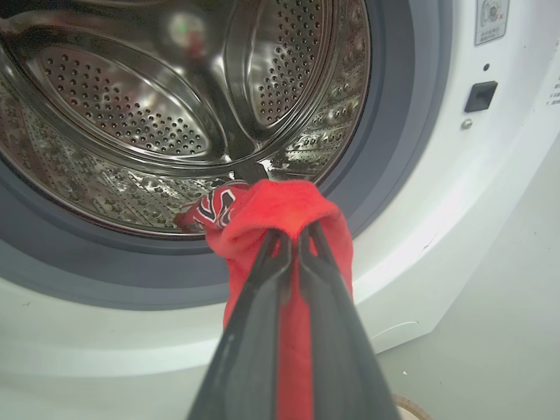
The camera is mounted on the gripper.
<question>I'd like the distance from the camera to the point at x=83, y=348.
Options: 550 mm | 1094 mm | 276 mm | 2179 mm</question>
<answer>276 mm</answer>
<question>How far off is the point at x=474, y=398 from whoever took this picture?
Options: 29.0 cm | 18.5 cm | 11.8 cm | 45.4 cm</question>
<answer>45.4 cm</answer>
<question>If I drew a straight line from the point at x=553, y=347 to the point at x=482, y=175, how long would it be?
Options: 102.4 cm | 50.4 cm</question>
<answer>50.4 cm</answer>
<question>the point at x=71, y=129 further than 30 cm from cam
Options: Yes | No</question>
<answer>Yes</answer>
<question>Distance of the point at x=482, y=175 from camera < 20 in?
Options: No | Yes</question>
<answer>Yes</answer>
